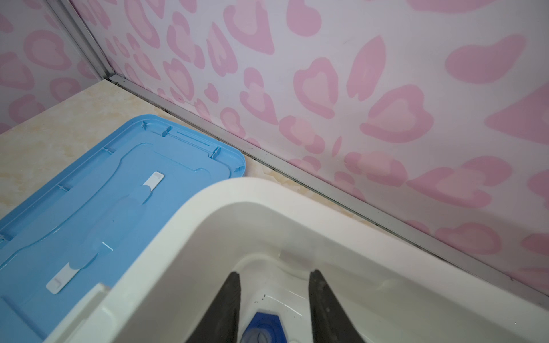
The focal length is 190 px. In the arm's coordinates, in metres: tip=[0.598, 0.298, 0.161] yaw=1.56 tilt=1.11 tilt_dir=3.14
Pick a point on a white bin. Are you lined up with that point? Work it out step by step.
White bin: pixel (207, 201)
Where the gripper would land if lowered vertically: (272, 304)
Error right in the image: about -0.028 m
Error up in the image: about 0.026 m
Image right, in the arm's axes = (cos(yaw), sin(yaw)) = (cos(1.56), sin(1.56)) = (0.011, 1.000)
Image up, in the arm's axes = (-sin(yaw), cos(yaw)) = (-1.000, 0.011)
Move = error right * image right + error up * image up = -0.028 * (0.011, 1.000) + 0.026 * (-1.000, 0.011) = (-0.026, -0.028) m
Target = tip + move = (0.598, 0.298) + (-0.026, -0.028) = (0.572, 0.270) m
Distance to move = sqrt((-0.026)^2 + (-0.028)^2) = 0.038 m
Lined up (within 0.02 m)? 0.038 >= 0.02, so no
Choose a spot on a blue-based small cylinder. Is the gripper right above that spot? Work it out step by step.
Blue-based small cylinder: pixel (264, 329)
Where the gripper would land if lowered vertically: (272, 304)
Error right in the image: about -0.009 m
Error up in the image: about -0.021 m
Image right, in the arm's axes = (cos(yaw), sin(yaw)) = (cos(1.56), sin(1.56)) = (0.011, 1.000)
Image up, in the arm's axes = (-sin(yaw), cos(yaw)) = (-1.000, 0.011)
Move = error right * image right + error up * image up = -0.009 * (0.011, 1.000) + (-0.021) * (-1.000, 0.011) = (0.021, -0.009) m
Target = tip + move = (0.598, 0.298) + (0.021, -0.009) = (0.619, 0.289) m
Distance to move = sqrt(0.021^2 + (-0.009)^2) = 0.023 m
Lined up (within 0.02 m)? 0.023 >= 0.02, so no
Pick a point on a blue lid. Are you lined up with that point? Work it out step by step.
Blue lid: pixel (104, 178)
Where the gripper would land if lowered vertically: (272, 304)
Error right in the image: about -0.256 m
Error up in the image: about 0.152 m
Image right, in the arm's axes = (cos(yaw), sin(yaw)) = (cos(1.56), sin(1.56)) = (0.011, 1.000)
Image up, in the arm's axes = (-sin(yaw), cos(yaw)) = (-1.000, 0.011)
Move = error right * image right + error up * image up = -0.256 * (0.011, 1.000) + 0.152 * (-1.000, 0.011) = (-0.155, -0.254) m
Target = tip + move = (0.598, 0.298) + (-0.155, -0.254) = (0.443, 0.044) m
Distance to move = sqrt((-0.155)^2 + (-0.254)^2) = 0.298 m
Lined up (within 0.02 m)? 0.298 >= 0.02, so no
